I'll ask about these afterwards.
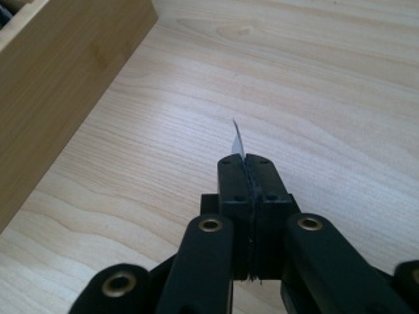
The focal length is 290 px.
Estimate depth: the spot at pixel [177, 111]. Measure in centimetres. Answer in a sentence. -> Judging by eye, the spot at pixel [177, 111] is 21.1 centimeters from the camera.
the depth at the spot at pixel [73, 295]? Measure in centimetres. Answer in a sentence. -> The picture puts the spot at pixel [73, 295] at a depth of 17.0 centimeters.
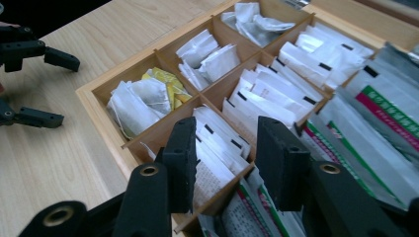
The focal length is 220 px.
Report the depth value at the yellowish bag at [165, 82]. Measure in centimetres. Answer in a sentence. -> The yellowish bag at [165, 82] sits 19.1 centimeters from the camera.
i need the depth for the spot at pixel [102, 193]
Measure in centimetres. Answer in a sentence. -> The spot at pixel [102, 193] sits 21.5 centimeters from the camera.
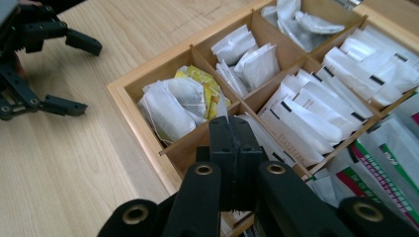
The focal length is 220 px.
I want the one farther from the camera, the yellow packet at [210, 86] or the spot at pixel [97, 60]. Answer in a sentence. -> Comparing how far the yellow packet at [210, 86] and the spot at pixel [97, 60] are from the camera, the farther is the spot at pixel [97, 60].
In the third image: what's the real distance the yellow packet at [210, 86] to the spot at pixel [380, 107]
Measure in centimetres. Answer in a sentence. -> Taking depth into account, the yellow packet at [210, 86] and the spot at pixel [380, 107] are 13.0 centimeters apart.
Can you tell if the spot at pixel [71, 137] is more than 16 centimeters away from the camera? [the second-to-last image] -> yep
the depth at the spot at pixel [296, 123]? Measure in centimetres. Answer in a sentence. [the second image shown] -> The spot at pixel [296, 123] is at a depth of 15.2 centimeters.
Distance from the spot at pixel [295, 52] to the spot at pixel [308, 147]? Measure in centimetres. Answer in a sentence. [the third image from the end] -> Measured in 3D, the distance from the spot at pixel [308, 147] to the spot at pixel [295, 52] is 8.1 centimeters.
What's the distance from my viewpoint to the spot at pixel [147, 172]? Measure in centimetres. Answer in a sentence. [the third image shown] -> The spot at pixel [147, 172] appears at a camera distance of 22.0 centimeters.
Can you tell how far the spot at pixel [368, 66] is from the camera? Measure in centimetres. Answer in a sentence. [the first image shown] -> Looking through the camera, the spot at pixel [368, 66] is about 19.8 centimeters away.
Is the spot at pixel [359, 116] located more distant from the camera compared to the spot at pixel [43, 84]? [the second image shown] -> nope
